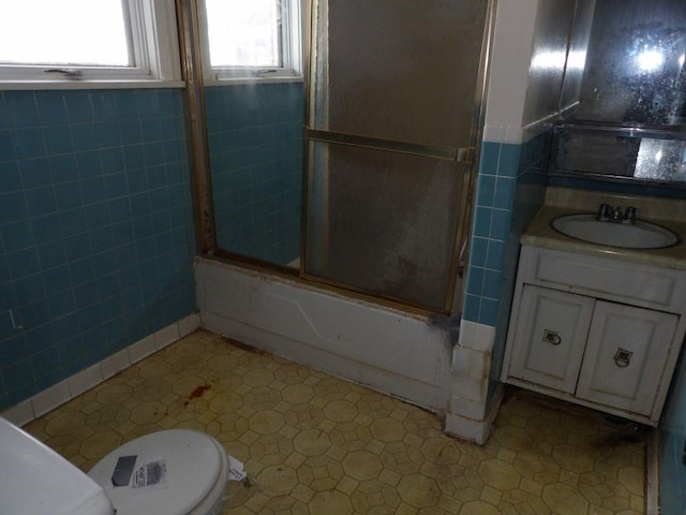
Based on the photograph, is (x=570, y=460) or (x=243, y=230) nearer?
(x=570, y=460)

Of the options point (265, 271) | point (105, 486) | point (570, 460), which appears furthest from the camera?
point (265, 271)

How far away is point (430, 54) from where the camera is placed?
5.20ft

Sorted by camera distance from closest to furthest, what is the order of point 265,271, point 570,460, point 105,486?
point 105,486
point 570,460
point 265,271

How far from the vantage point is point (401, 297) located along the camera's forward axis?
1.93 meters

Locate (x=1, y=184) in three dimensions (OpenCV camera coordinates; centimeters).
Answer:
(-111, -24, 162)

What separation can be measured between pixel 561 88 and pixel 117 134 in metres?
1.70

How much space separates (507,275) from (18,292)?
1683 millimetres

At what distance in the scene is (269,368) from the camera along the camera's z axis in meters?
2.22

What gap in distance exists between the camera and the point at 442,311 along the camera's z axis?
6.06ft

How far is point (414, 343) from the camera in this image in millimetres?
1896

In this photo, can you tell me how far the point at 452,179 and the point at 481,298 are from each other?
407mm

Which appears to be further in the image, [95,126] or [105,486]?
[95,126]

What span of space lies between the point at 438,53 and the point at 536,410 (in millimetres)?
1415

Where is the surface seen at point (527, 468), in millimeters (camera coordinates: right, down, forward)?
(634, 722, 1707)

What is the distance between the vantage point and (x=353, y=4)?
1.67 meters

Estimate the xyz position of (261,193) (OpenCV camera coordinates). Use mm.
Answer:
(-429, -334, 2604)

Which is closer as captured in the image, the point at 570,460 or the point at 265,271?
the point at 570,460

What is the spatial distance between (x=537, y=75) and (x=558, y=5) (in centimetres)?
27

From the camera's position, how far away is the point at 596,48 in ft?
6.40

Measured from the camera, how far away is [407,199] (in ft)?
5.84

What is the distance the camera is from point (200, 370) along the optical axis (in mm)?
2201

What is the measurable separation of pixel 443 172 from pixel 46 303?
1504 mm
